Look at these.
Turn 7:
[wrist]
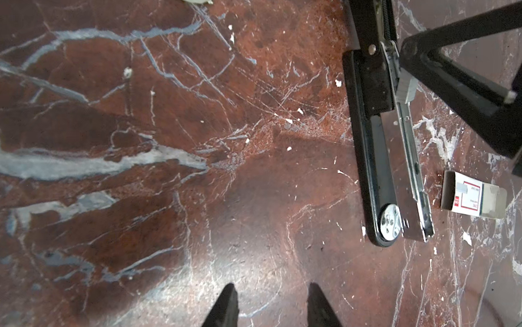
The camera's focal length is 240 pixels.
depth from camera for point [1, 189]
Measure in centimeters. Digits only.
10.0
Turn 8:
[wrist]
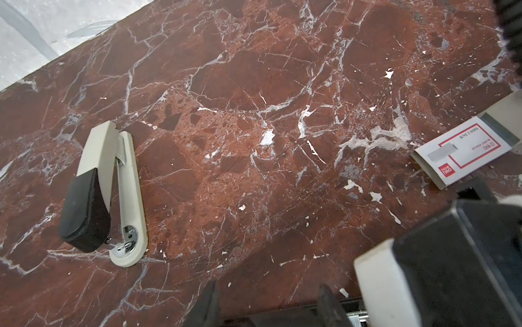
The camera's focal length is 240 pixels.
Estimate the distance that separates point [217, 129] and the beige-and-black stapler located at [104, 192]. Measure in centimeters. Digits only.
12.7
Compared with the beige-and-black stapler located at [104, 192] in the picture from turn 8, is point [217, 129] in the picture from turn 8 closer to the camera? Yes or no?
No
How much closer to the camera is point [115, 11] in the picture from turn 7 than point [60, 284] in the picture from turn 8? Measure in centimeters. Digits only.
13.5
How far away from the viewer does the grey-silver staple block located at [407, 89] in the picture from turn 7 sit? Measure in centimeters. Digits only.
16.3
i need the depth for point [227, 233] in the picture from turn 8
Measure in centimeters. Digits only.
23.4
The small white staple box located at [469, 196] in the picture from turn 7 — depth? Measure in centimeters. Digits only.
26.0
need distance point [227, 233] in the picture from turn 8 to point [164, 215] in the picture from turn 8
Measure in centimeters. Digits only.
7.3
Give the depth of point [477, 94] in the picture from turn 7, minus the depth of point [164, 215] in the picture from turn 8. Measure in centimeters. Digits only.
-13.4
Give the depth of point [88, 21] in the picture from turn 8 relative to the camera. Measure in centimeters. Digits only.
44.6
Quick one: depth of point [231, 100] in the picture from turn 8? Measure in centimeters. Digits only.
30.5
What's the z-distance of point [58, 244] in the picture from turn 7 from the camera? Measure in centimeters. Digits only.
10.8
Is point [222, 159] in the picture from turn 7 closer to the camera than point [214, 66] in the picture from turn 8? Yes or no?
Yes
